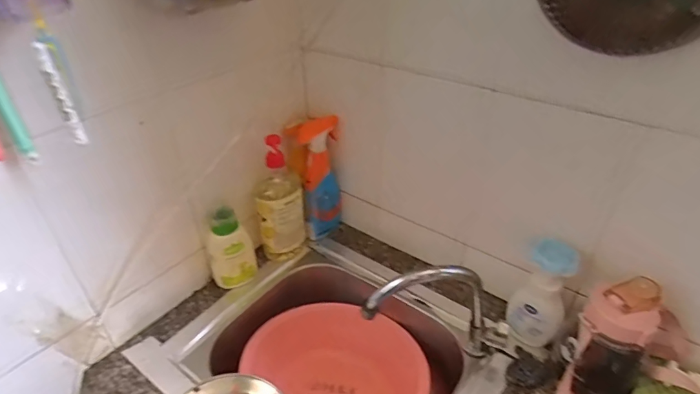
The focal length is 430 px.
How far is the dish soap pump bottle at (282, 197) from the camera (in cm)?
82.0
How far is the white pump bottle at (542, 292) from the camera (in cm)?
66.7
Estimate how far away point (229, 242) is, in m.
0.765
